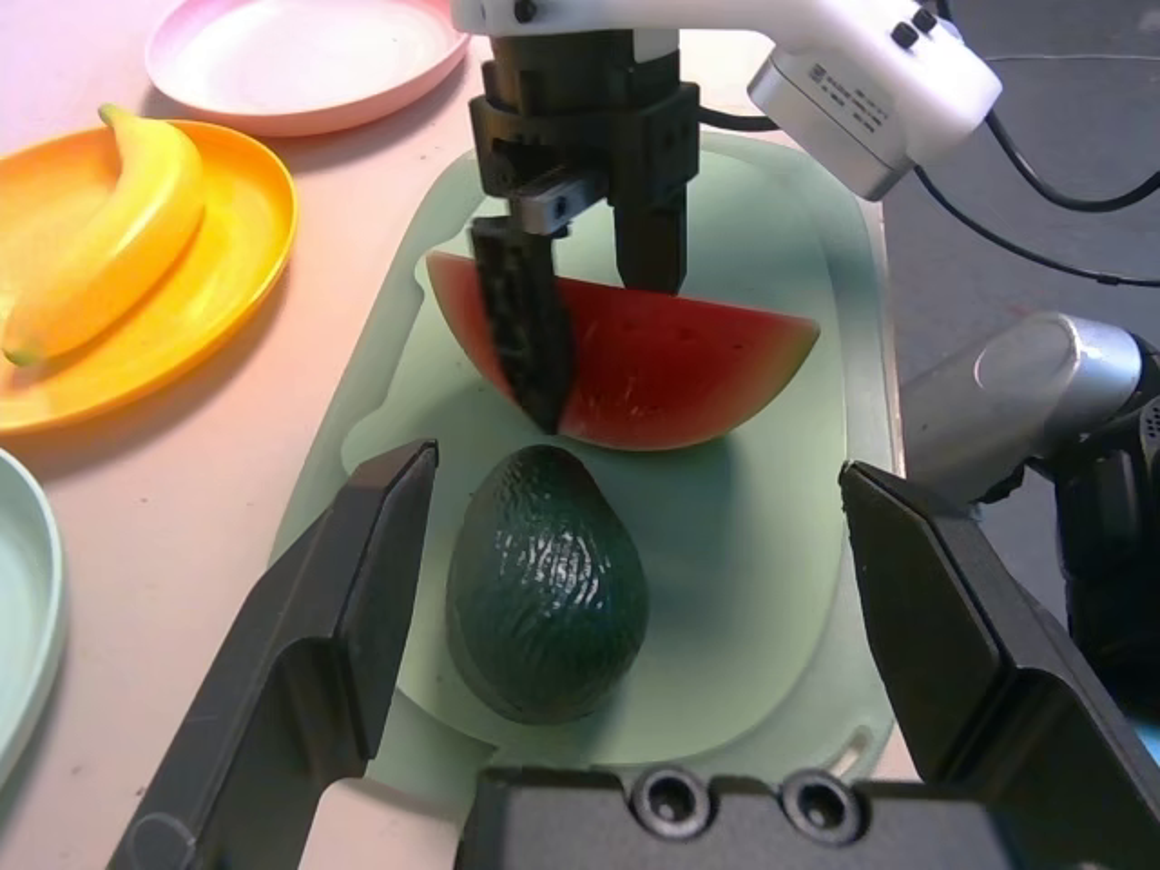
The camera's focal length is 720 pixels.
**Seen from the camera, in which direction would pushing the banana sideways never bring it nearer to the red watermelon wedge: left or right?**
left

**Which appears later when sweeping across the photo from right to left, the banana or the red watermelon wedge?**
the banana

**After flipping this image so left swaps with right, is the pink plate at column 267, row 67 on the left or right?**
right

